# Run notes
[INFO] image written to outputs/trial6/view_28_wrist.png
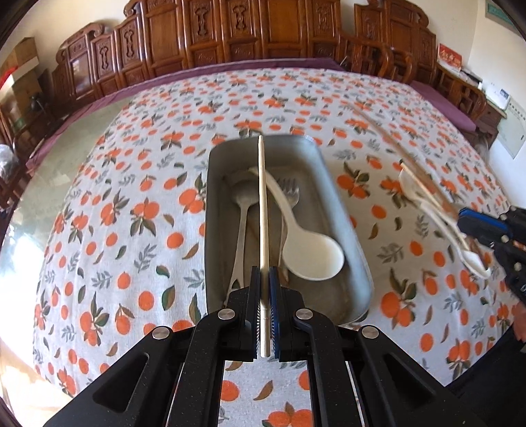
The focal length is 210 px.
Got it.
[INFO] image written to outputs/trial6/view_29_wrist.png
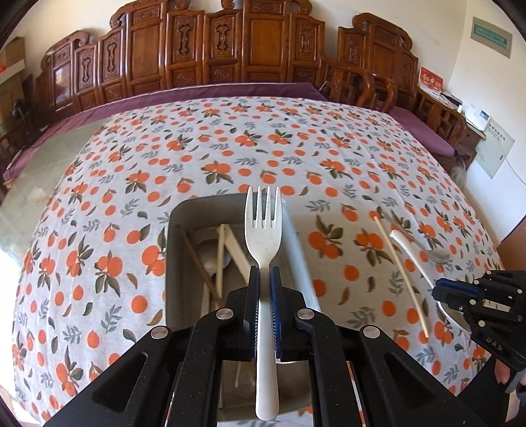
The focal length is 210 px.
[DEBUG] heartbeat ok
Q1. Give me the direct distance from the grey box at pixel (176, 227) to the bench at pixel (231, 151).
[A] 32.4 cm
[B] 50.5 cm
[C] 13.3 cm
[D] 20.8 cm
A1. D

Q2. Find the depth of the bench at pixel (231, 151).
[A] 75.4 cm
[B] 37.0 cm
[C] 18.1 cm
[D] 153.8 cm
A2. B

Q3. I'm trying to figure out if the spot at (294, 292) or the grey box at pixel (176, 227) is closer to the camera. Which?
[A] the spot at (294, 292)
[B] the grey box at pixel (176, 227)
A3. A

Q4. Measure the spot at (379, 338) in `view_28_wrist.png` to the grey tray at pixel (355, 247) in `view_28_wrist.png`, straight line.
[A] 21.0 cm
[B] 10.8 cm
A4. B

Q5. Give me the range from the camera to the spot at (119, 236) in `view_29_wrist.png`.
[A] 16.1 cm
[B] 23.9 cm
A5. B

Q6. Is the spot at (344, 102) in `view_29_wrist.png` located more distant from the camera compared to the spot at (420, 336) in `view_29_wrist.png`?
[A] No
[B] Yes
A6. B

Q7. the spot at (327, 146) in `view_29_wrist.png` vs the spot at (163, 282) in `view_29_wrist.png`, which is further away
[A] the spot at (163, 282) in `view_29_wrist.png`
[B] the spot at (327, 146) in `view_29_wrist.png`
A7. B

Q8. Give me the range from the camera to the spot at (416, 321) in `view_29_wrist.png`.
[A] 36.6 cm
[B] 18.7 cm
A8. B

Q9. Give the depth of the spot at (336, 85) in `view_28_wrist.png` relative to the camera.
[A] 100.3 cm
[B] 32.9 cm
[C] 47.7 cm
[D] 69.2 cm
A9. C

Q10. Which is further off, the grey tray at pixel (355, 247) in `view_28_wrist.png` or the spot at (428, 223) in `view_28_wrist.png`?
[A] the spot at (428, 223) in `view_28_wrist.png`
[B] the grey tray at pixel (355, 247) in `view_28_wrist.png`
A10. A

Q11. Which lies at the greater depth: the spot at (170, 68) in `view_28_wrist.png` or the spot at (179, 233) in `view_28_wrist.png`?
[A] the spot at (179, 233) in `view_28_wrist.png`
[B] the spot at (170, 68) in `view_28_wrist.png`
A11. B

